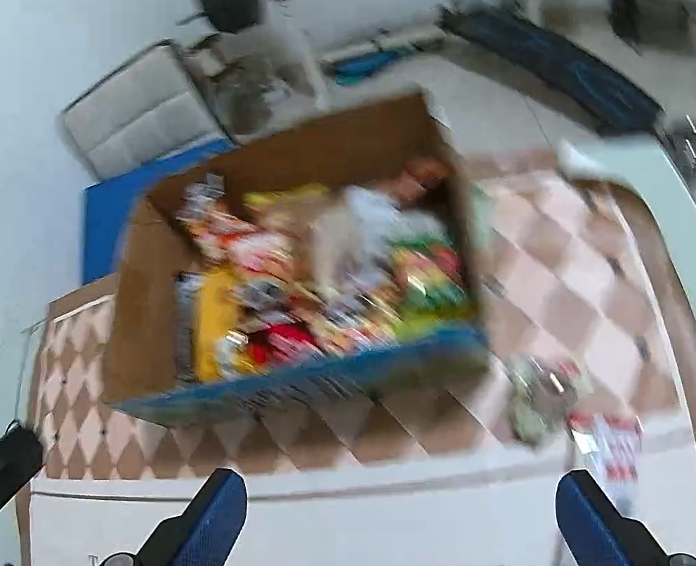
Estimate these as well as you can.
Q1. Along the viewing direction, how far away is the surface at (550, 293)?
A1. I'd say 35.3 centimetres.

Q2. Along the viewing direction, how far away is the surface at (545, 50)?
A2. I'd say 135.5 centimetres.

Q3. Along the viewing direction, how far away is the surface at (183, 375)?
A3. I'd say 39.5 centimetres.

